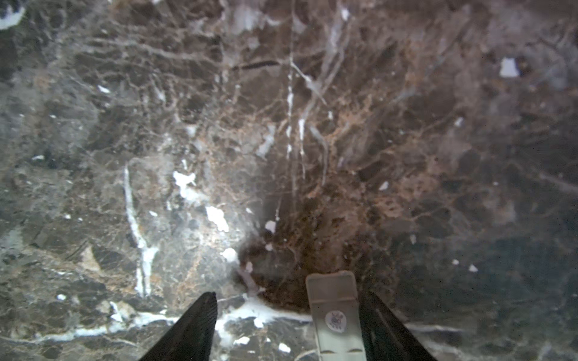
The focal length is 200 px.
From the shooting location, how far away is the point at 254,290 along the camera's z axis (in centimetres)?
10.9

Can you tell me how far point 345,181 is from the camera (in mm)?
94

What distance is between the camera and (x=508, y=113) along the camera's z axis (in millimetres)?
81

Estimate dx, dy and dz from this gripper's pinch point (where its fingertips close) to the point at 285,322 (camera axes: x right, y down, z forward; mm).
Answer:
(0, 18, 15)

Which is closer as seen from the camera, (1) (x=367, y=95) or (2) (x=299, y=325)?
(1) (x=367, y=95)

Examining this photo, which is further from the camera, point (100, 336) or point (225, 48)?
point (100, 336)

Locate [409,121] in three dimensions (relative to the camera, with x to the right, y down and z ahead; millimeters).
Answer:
(52, -26, 86)

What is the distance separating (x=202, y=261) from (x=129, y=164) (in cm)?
6.2

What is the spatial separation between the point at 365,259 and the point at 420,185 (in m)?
0.040

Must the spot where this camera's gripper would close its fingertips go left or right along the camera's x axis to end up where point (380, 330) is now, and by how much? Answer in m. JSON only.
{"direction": "right", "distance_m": 0.034}

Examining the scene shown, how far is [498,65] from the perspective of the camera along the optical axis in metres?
0.079

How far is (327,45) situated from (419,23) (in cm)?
3.6

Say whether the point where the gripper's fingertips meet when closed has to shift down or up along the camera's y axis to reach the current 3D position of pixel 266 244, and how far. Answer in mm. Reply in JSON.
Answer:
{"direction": "up", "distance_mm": 23}

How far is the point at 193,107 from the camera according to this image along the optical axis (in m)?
0.097

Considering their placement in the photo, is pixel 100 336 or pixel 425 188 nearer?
pixel 425 188

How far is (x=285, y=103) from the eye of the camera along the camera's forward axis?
91 millimetres

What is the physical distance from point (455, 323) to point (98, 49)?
213mm

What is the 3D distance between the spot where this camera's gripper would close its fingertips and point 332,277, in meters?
0.027

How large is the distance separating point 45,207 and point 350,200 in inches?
6.79

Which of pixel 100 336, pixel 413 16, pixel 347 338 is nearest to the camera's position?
pixel 413 16

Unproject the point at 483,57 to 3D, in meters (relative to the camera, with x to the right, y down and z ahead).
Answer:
(0.077, -0.047, 0.079)

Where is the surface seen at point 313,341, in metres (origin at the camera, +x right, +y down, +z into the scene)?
(0.015, 0.078, 0.109)

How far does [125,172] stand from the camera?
108mm

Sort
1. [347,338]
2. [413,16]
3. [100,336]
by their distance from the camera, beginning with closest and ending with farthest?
[413,16], [347,338], [100,336]

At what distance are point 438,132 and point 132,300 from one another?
0.595 feet

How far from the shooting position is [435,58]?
8.1 centimetres

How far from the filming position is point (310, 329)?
108 millimetres
